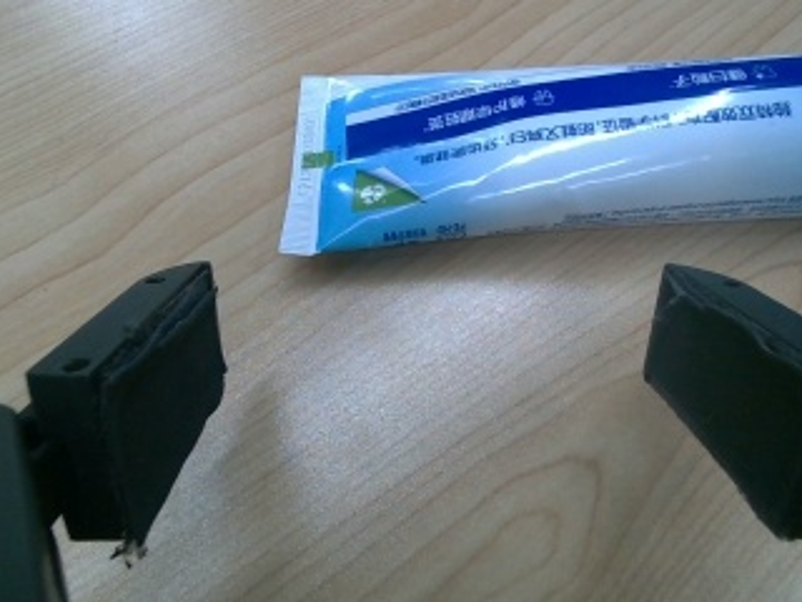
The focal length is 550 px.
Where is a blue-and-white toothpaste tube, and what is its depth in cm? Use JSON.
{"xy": [454, 156], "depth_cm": 12.6}
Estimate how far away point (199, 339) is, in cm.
8.8
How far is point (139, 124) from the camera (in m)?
0.15
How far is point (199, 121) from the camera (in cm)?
15.5
